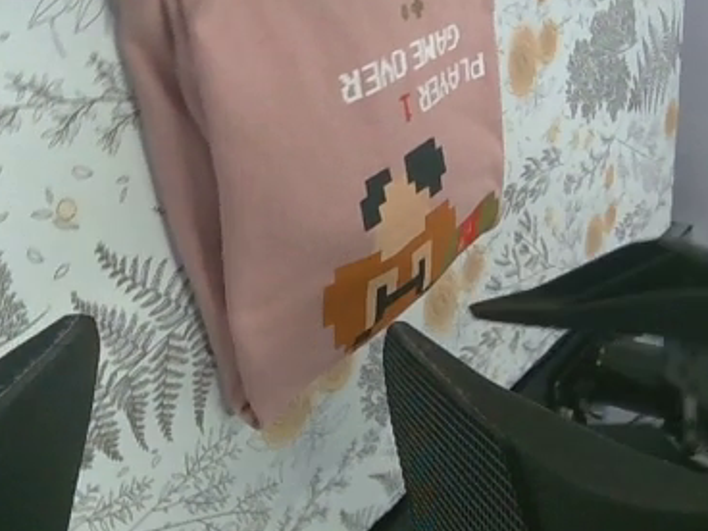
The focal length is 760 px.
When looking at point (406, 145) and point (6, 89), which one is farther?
point (406, 145)

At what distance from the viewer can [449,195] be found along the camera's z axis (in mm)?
401

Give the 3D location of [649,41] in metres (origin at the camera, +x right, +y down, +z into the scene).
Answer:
(0.264, -0.203, 0.720)

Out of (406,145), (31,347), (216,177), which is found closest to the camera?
(31,347)

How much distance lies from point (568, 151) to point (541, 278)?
100mm

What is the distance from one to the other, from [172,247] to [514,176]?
0.31 meters

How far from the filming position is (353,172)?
326 millimetres

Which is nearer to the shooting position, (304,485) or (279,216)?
(279,216)

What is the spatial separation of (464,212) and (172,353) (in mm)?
193

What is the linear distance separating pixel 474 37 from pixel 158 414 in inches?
10.21

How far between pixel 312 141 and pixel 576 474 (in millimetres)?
237

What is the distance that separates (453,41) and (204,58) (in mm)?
182

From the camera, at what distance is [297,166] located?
11.68 inches

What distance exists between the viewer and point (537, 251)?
0.59 metres

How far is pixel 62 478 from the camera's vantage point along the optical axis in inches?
4.76

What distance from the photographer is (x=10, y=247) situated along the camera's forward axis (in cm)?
23.2

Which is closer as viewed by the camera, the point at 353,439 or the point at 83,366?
the point at 83,366

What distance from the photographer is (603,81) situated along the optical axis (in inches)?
25.37

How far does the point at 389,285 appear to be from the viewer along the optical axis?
36.9cm

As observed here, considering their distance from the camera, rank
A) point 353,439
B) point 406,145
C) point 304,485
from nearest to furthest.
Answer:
1. point 406,145
2. point 304,485
3. point 353,439

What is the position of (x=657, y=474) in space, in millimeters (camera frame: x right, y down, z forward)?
(30, 21, 81)

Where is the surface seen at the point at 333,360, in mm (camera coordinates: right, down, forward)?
(-10, 44, 355)

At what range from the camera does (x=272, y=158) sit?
28.5 cm
